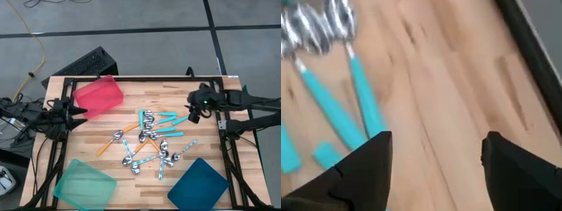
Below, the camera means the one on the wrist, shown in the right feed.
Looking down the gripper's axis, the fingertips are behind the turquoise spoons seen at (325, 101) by 18.3 cm.
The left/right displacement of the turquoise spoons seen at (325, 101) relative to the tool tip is 10.0 cm left.
